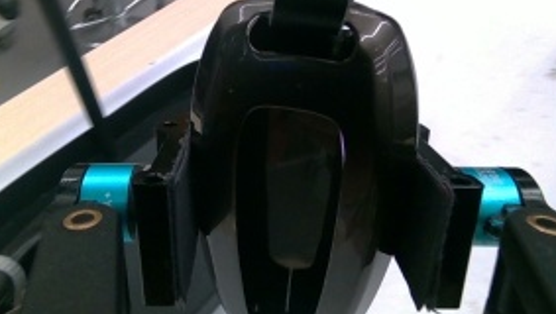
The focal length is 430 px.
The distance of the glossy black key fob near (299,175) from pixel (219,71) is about 26mm.
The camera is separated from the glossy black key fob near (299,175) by 85mm.
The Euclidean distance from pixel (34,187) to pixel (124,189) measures 261mm.
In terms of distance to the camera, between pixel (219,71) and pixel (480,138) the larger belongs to pixel (480,138).
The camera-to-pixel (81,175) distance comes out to 81mm.
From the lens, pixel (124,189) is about 79mm away.
